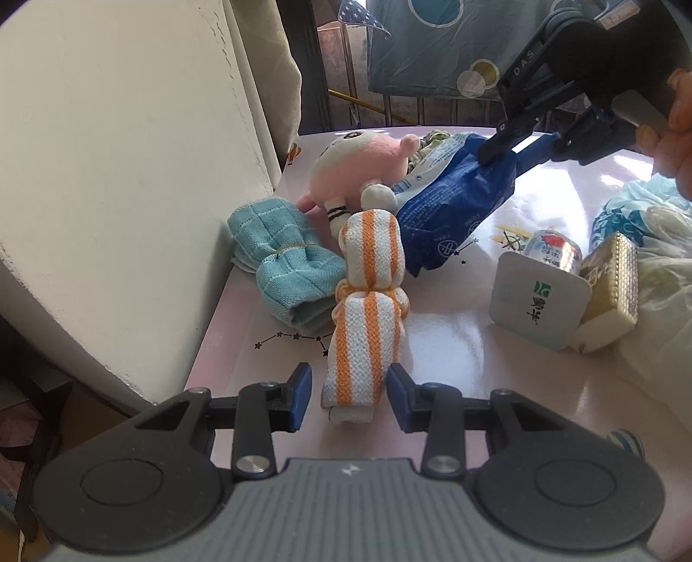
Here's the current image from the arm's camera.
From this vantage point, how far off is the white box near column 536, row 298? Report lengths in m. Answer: 0.176 m
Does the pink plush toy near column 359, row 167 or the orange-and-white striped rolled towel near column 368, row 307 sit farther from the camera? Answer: the pink plush toy
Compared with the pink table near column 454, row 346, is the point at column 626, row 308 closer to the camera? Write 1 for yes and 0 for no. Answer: 1
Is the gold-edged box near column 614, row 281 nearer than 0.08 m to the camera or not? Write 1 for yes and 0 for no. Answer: 0
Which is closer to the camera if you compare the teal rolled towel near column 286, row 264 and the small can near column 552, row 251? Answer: the small can
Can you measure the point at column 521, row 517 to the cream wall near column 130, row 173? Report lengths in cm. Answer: 24.8 cm
